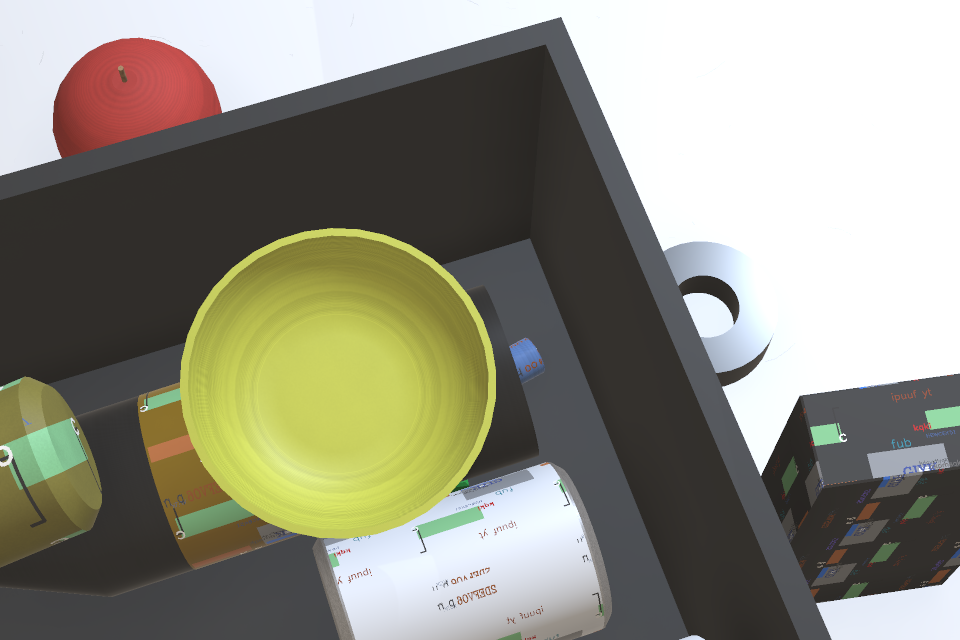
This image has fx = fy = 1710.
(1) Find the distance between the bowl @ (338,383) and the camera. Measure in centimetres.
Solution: around 67.5 centimeters
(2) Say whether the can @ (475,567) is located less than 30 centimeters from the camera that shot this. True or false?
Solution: false
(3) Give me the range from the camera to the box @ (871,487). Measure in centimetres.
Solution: around 60.9 centimeters
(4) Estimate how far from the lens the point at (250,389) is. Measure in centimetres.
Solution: around 67.0 centimeters
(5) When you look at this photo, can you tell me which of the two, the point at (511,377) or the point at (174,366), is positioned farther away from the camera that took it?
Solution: the point at (174,366)
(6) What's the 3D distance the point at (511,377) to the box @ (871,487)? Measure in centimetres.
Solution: around 15.2 centimeters
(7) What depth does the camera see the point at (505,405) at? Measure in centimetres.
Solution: around 68.5 centimeters
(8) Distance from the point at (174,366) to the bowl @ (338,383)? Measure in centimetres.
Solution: around 15.1 centimeters
